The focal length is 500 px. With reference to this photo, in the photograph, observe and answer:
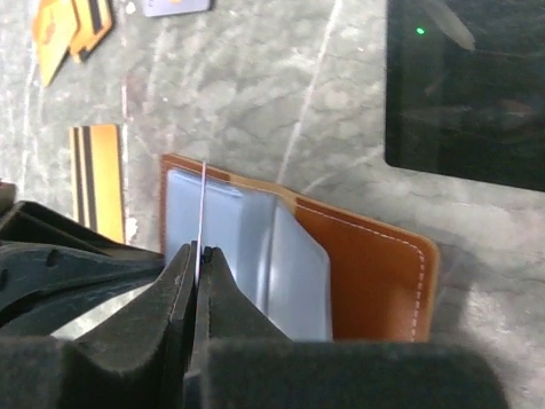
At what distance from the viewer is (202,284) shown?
0.358 ft

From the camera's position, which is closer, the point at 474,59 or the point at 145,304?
the point at 145,304

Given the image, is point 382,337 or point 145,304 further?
point 382,337

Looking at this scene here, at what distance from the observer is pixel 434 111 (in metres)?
0.152

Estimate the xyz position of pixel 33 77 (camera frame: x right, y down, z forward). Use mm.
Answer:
(-193, -103, 382)

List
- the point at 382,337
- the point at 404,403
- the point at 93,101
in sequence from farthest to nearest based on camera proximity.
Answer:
the point at 93,101
the point at 382,337
the point at 404,403

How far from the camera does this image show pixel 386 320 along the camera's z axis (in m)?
0.169

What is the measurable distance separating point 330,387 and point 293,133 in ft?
0.552

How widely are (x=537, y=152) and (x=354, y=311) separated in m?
0.077

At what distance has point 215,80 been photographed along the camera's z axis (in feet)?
0.734

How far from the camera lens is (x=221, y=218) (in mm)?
210

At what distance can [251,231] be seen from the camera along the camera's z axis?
199 millimetres

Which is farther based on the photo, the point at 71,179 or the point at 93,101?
the point at 71,179

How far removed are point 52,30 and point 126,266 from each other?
8.20 inches

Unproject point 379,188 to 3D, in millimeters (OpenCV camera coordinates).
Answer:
(35, -5, 172)

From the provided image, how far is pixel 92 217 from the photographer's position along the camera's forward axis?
331 mm

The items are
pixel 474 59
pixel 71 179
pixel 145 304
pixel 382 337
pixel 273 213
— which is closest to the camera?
pixel 145 304

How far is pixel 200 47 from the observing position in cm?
22.9

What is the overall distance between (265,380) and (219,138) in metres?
0.201

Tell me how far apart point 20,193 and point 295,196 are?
0.343 m

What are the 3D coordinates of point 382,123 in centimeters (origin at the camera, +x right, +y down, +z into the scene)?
(3.6, -2.7, 16.7)

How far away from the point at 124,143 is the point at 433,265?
0.654 feet

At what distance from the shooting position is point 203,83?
0.755 feet
